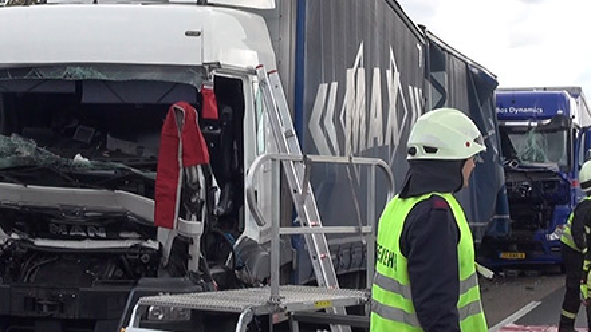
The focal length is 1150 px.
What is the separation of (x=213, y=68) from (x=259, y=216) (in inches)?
42.1

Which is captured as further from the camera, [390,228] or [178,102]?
[178,102]

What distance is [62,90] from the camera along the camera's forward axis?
7.83 m

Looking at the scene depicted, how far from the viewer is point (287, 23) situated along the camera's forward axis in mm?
9226

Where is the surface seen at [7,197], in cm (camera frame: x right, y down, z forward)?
(-188, 21, 745)

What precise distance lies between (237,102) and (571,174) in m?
13.1

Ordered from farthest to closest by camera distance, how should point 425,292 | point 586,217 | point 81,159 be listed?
point 586,217 > point 81,159 > point 425,292

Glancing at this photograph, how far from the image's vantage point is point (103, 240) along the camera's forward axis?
7.66 m

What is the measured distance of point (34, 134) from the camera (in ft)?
27.7

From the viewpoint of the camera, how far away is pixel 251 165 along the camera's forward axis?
25.9ft

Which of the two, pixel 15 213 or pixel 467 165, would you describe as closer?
pixel 467 165

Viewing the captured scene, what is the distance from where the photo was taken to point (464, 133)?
14.6 feet

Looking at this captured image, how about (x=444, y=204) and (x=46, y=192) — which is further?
(x=46, y=192)

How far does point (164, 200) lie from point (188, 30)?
4.14ft

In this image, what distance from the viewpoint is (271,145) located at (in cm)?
840

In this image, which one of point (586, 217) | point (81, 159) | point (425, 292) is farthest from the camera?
point (586, 217)

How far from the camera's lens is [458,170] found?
445 centimetres

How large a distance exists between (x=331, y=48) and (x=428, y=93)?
5.04 metres

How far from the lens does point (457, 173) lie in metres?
4.45

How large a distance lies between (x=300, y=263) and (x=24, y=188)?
2741mm

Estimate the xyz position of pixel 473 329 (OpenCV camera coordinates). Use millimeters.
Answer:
(668, 616, 4316)

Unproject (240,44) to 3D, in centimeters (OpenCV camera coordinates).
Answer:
(-39, -87, 823)

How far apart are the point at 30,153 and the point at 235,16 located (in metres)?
1.95
